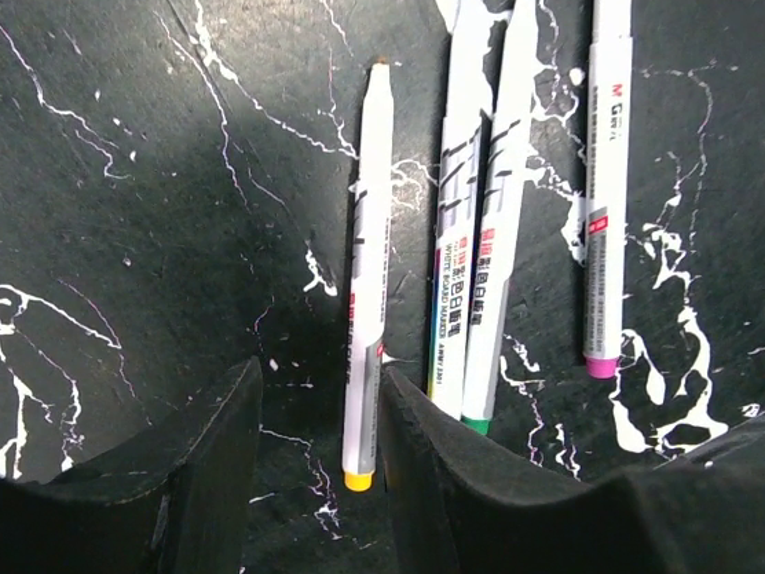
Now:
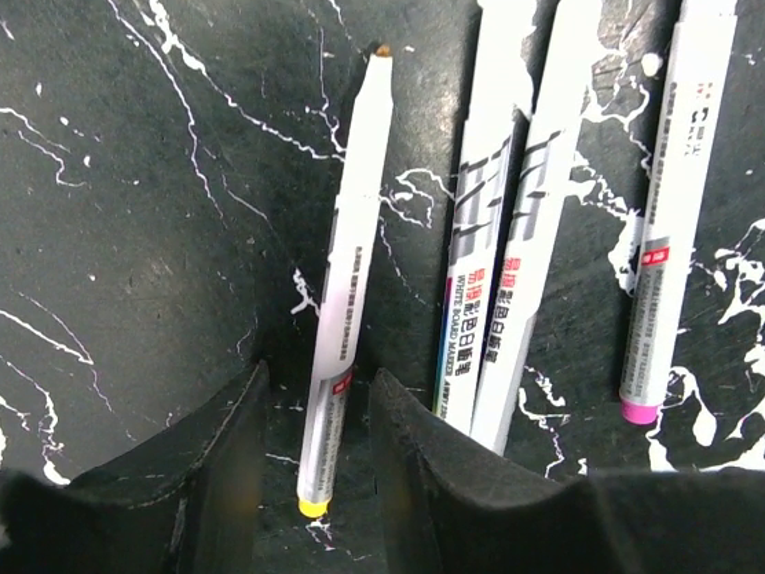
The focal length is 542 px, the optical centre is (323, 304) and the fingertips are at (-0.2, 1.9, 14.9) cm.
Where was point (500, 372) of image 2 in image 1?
[484, 335]
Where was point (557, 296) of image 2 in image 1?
[524, 268]
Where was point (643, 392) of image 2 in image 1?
[603, 347]
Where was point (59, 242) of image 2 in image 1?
[101, 230]
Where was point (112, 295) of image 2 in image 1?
[144, 279]
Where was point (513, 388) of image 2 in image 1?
[496, 354]
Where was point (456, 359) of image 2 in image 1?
[447, 322]
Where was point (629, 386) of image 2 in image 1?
[591, 343]
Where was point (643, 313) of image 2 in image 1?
[594, 274]
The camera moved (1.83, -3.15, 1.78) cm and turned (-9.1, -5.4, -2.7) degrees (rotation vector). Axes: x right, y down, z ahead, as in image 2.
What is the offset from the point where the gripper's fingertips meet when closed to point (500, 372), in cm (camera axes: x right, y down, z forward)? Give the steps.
In image 1: (484, 335)
Lens distortion: small
Without the rotation = (484, 335) rotated by (9.1, 5.4, 2.7) degrees = (542, 257)
Shift in y = 257 - 372 = -115 px
Pixels from centre = 257 - 304 = -47 px
Depth = (focal length * move down - pixels from centre * move ahead) / shift = (542 * (-3.15) - (-47) * 1.78) / (-115) = (-1707.3 - (-83.66)) / (-115) = -1623.64 / (-115) = 14.1 cm
Right of the camera = (x - centre x) * depth / focal length = (500 - 323) * 14.1 / 542 = 4.6 cm
Down from the camera = (y - centre y) * depth / focal length = (372 - 304) * 14.1 / 542 = 1.8 cm
Offset = (right, down, depth) - fingertips = (4.6, 1.8, 14.1) - (-0.2, 1.9, 14.9) = (4.8, -0.1, -0.8) cm
If I closed now, would that point be between the fingertips? maybe
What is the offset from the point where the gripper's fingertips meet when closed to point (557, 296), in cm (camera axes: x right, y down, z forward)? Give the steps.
In image 1: (524, 268)
Lens distortion: small
Without the rotation = (524, 268) rotated by (9.1, 5.4, 2.7) degrees = (594, 188)
Shift in y = 188 - 296 = -108 px
Pixels from centre = 188 - 304 = -116 px
Depth = (focal length * move down - pixels from centre * move ahead) / shift = (542 * (-3.15) - (-116) * 1.78) / (-108) = (-1707.3 - (-206.48)) / (-108) = -1500.82 / (-108) = 13.9 cm
Right of the camera = (x - centre x) * depth / focal length = (557 - 323) * 13.9 / 542 = 6.0 cm
Down from the camera = (y - centre y) * depth / focal length = (296 - 304) * 13.9 / 542 = -0.2 cm
Offset = (right, down, depth) - fingertips = (6.0, -0.2, 13.9) - (-0.2, 1.9, 14.9) = (6.2, -2.1, -1.0) cm
If I closed now, would that point be between the fingertips? no
